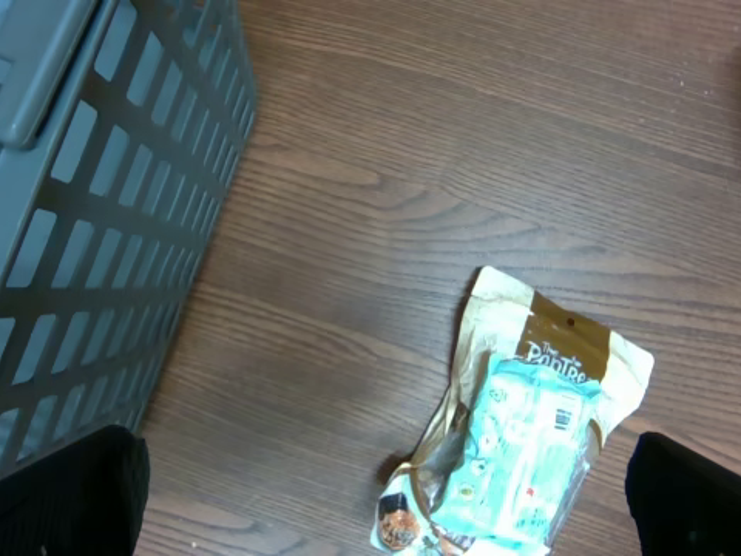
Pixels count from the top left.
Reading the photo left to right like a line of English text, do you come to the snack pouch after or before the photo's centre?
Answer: after
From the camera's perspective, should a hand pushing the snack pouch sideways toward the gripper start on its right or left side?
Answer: right
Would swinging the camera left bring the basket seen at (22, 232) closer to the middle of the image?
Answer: yes
